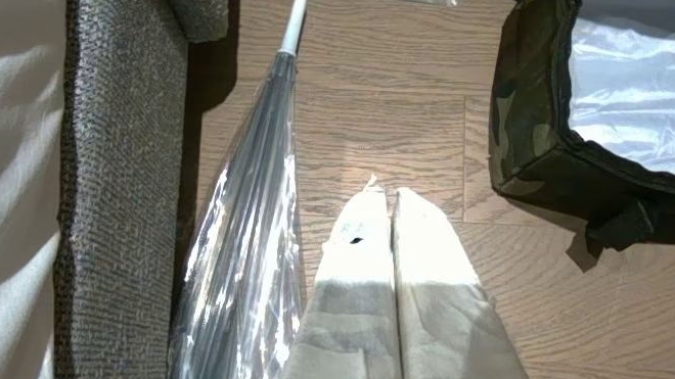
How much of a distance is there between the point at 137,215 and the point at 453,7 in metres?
0.444

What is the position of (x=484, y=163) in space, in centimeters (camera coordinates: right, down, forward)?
(14.7, -2.5, 68.6)

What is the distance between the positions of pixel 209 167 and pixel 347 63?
7.16 inches

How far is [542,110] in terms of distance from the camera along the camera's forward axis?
0.563 metres

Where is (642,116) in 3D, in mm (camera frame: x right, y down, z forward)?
(309, -73, 692)

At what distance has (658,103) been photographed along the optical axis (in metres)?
0.697

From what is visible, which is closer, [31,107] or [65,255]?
[31,107]

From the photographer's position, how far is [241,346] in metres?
0.568

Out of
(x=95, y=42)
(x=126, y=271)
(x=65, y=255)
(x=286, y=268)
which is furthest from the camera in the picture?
(x=286, y=268)

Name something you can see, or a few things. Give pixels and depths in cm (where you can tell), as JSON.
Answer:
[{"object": "sofa", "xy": [120, 175], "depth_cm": 39.8}, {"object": "folded clear umbrella", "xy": [253, 226]}]

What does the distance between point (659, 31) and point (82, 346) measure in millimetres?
640

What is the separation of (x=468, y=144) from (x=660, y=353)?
10.94 inches

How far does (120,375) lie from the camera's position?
40.1 centimetres

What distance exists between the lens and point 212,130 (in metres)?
0.693

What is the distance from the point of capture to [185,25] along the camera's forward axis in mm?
543

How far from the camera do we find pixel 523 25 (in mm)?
630

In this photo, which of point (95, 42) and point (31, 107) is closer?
point (31, 107)

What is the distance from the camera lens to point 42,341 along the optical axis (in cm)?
30.0
